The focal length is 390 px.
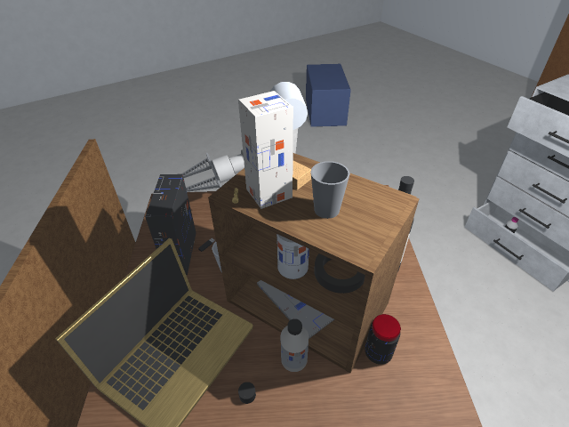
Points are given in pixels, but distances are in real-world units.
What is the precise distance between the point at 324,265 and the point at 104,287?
2.468ft

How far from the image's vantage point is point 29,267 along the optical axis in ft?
2.796

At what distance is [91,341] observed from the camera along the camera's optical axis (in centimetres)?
78.4

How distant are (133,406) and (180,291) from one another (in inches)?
10.69

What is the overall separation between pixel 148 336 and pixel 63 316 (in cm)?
24.4

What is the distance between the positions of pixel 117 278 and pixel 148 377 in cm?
56.2

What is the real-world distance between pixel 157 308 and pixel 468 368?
1.260 metres

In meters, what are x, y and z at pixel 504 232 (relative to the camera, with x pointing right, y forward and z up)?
(1.078, 1.911, -0.094)

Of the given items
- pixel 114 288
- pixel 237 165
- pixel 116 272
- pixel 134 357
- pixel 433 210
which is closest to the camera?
pixel 114 288

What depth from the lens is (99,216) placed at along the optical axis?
3.938ft

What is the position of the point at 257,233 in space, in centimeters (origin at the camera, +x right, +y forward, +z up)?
(-6.5, 93.3, -4.8)

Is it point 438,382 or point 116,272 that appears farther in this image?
point 116,272

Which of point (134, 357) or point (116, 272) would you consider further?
point (116, 272)

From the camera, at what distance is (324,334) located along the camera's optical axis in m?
0.923

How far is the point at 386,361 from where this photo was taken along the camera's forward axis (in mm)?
868

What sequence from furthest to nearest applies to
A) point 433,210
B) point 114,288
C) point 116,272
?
point 433,210 > point 116,272 > point 114,288

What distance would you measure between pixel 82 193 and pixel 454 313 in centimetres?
154.9

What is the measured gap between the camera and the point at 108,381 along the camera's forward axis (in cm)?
84.4

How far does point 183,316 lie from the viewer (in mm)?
961

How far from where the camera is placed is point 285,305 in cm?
97.0

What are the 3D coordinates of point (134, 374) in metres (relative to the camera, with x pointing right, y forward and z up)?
(-0.328, 0.853, -0.353)

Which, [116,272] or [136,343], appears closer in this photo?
[136,343]

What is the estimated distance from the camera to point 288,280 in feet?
2.721
